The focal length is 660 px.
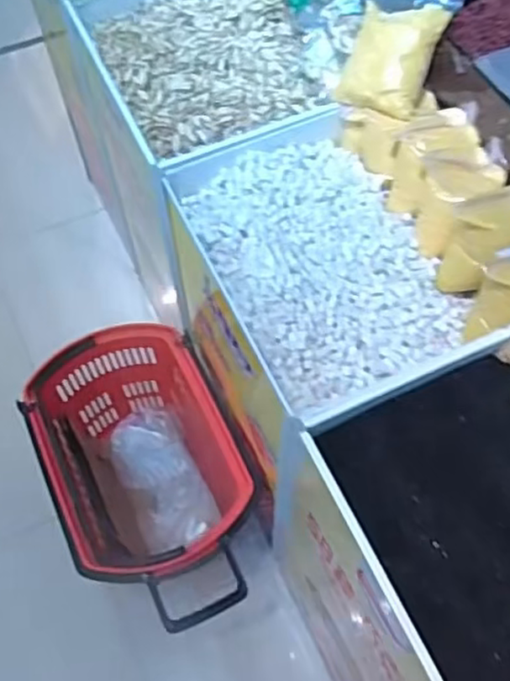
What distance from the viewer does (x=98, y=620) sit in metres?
1.429

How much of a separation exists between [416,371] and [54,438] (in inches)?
27.73

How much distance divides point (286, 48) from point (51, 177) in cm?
99.4

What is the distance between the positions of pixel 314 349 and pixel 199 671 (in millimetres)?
860

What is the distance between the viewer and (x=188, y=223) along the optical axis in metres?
0.921

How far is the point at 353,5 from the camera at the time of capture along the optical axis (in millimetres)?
981

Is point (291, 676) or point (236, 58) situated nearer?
point (236, 58)

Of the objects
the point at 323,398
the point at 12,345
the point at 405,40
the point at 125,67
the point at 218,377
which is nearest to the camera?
the point at 323,398

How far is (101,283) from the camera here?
1.732 metres

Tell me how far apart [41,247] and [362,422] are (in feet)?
4.102

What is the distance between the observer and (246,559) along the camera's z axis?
1.373 m

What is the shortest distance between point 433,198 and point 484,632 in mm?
525

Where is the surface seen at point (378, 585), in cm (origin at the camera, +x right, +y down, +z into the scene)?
(12.5, 24.7, 66.2)

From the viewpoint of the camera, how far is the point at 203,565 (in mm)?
1078

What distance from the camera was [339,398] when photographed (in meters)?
0.814

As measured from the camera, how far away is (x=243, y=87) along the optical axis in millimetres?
1022

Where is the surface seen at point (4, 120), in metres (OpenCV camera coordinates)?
(-0.742, -0.650, 1.990)

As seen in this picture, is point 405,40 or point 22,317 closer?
point 405,40

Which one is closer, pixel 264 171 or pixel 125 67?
pixel 264 171

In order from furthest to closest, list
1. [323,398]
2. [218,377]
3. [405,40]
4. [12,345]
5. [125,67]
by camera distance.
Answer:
[12,345], [218,377], [125,67], [405,40], [323,398]

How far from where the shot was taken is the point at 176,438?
1.477 metres

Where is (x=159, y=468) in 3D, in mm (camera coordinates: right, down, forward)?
(-212, 283, 1455)

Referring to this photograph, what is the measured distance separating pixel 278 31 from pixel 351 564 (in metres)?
0.811
